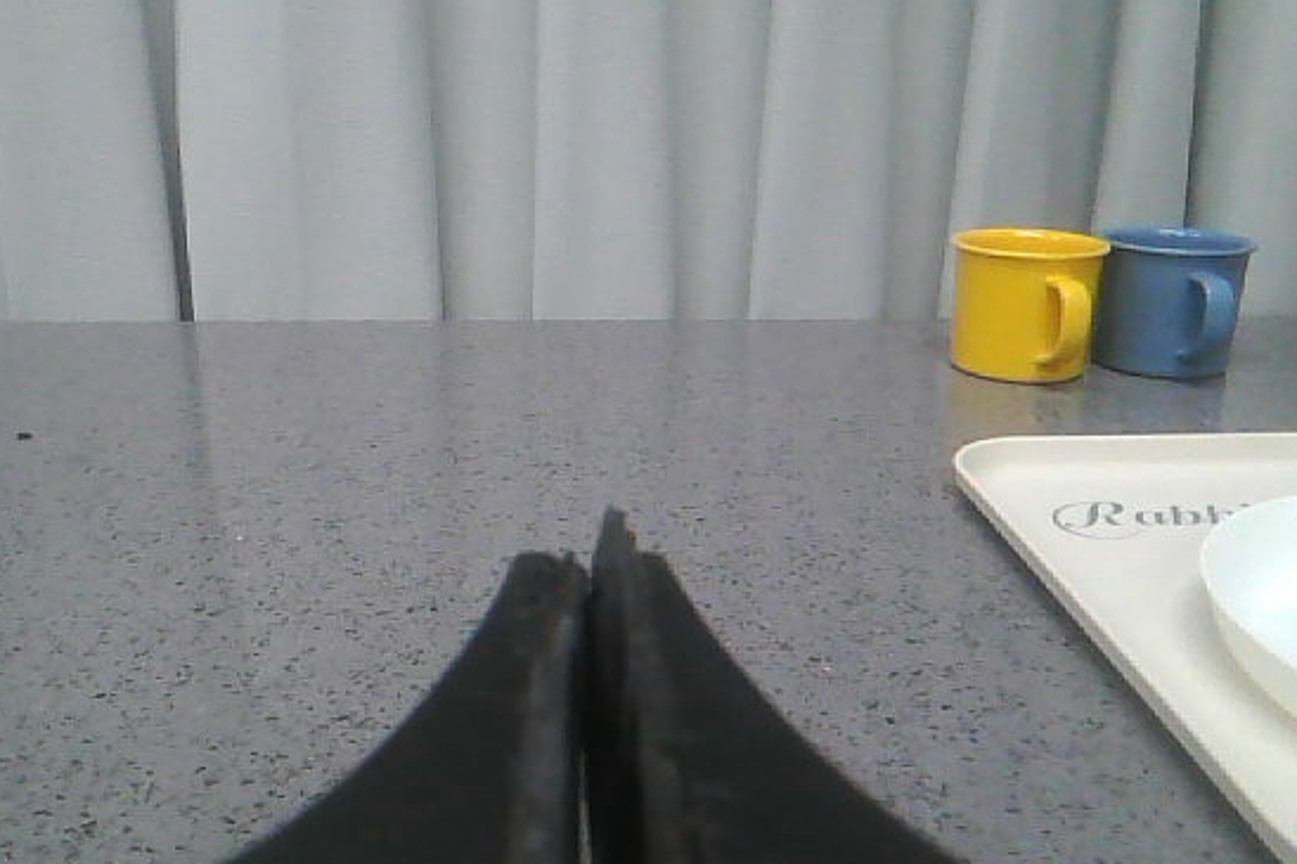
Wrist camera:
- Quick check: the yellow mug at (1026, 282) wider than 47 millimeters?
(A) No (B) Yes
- (B)
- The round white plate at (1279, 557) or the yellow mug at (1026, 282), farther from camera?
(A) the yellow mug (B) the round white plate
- (A)
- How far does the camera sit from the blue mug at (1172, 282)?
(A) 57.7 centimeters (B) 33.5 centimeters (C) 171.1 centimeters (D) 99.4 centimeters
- (A)
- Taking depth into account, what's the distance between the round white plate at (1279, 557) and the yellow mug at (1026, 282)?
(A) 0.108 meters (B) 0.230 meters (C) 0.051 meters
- (B)
